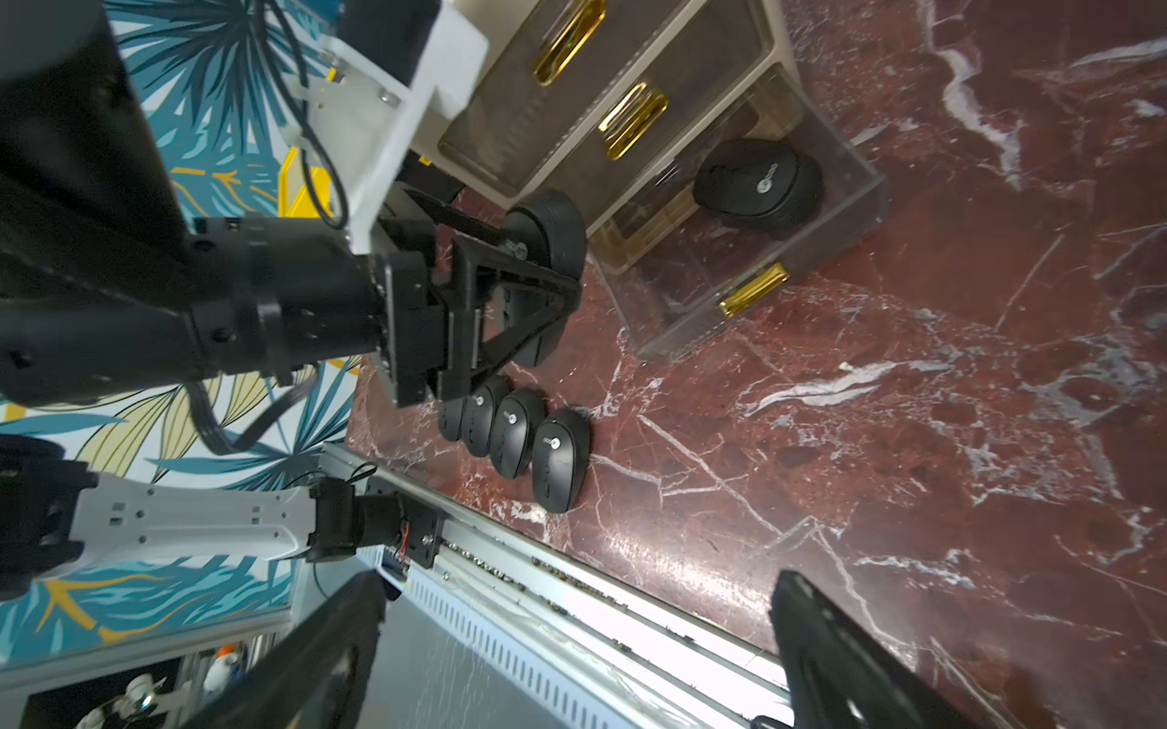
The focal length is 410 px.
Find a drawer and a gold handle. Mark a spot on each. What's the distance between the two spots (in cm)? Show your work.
Drawer: pixel (577, 41), depth ≈ 22.5 cm
Gold handle: pixel (772, 277), depth ≈ 28.2 cm
Difference in the image plane ≈ 17.4 cm
Depth difference = 28.2 - 22.5 = 5.7 cm
Straight-line distance = √(difference in the image plane² + depth difference²) = √(17.4² + 5.7²) = 18.3 cm
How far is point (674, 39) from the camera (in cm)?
24.7
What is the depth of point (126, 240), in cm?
11.0
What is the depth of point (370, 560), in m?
0.62
